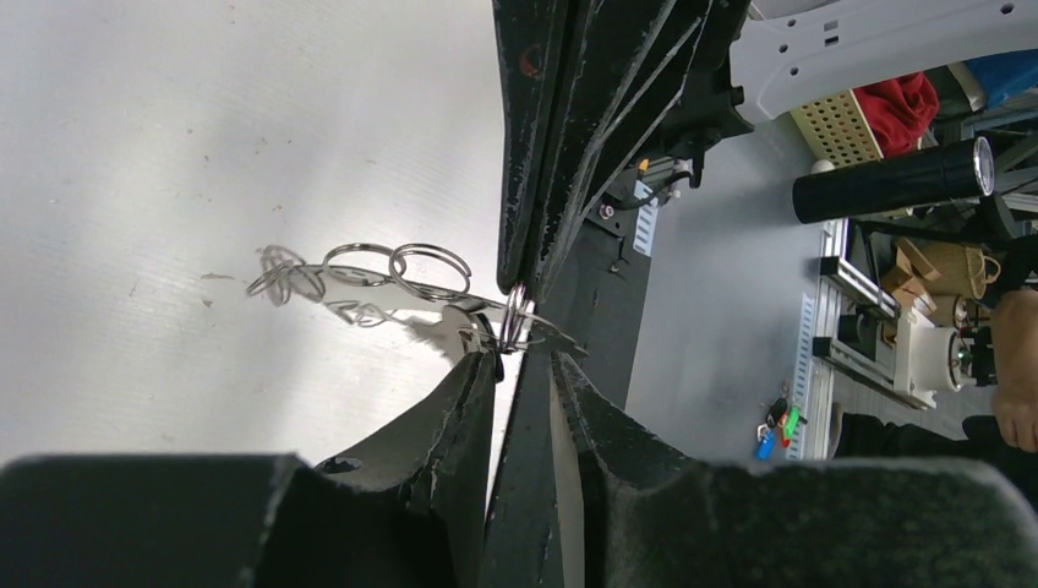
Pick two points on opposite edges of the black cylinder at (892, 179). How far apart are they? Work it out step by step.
Physical span ≈ 6.4 cm
Endpoints: (889, 159), (897, 209)
Span in pixels = √((897 − 889)² + (209 − 159)²) = 51 px
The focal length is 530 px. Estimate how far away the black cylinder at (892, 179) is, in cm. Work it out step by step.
Depth = focal length × physical span ÷ span in pixels = 530 × 6.4 ÷ 51 = 66.5 cm
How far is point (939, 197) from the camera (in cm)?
64.1
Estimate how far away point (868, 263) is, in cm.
291.0
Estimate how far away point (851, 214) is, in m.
0.728
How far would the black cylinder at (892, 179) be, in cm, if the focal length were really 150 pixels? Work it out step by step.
Depth = focal length × physical span ÷ span in pixels = 150 × 6.4 ÷ 51 = 18.8 cm
